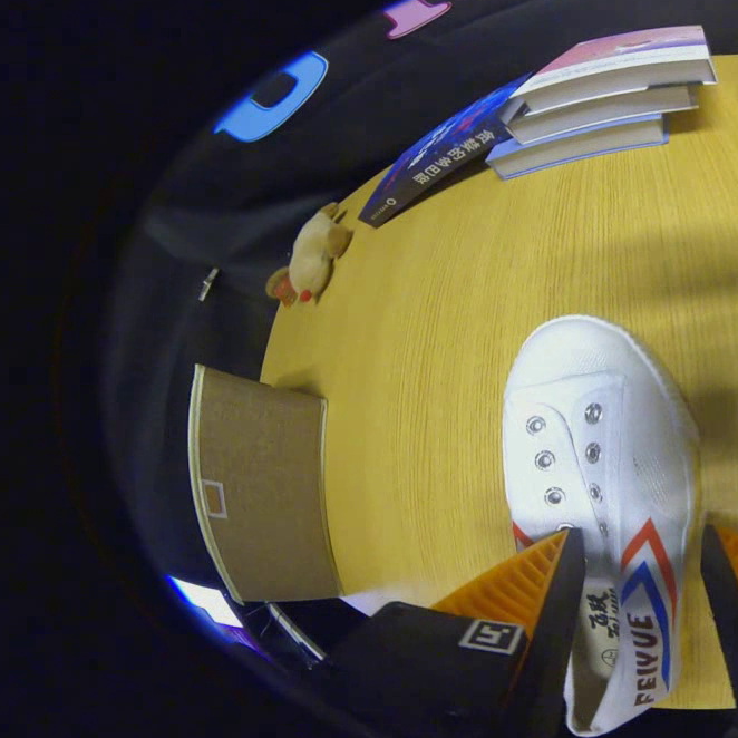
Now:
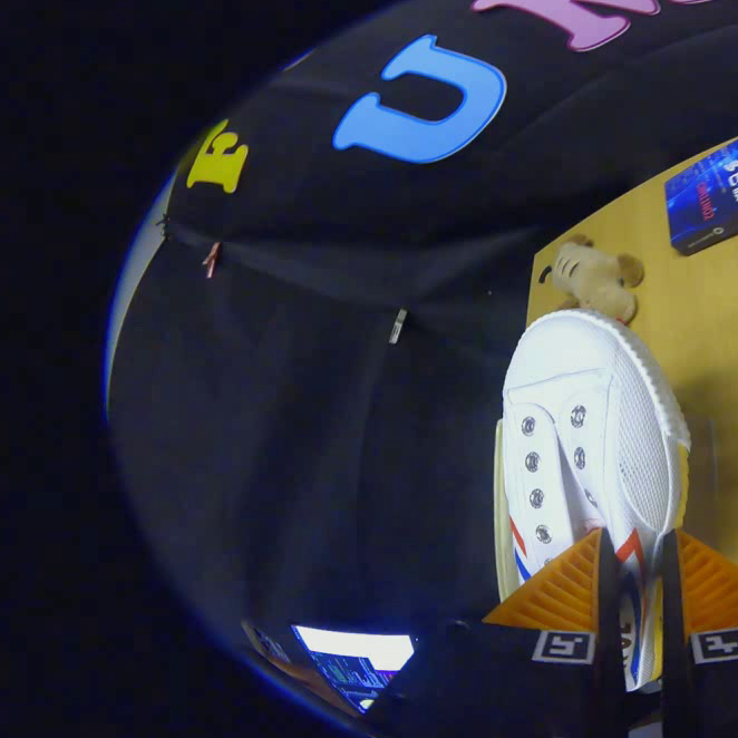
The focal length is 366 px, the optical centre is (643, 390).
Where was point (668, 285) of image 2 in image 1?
[351, 260]
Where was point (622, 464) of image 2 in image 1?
moved
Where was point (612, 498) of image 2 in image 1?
moved
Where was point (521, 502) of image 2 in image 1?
moved
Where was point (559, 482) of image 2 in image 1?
moved
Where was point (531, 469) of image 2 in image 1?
moved
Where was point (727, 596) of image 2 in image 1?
on the gripper
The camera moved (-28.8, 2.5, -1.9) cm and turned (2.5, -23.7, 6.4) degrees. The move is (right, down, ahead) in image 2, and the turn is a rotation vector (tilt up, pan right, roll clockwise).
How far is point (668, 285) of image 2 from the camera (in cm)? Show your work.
Same point in image 1: (351, 260)
Lens distortion: too large to triangulate
Depth by eye: about 52.6 cm
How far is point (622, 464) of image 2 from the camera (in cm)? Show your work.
Same point in image 1: it moved, so can't triangulate
Depth by eye: about 13.0 cm
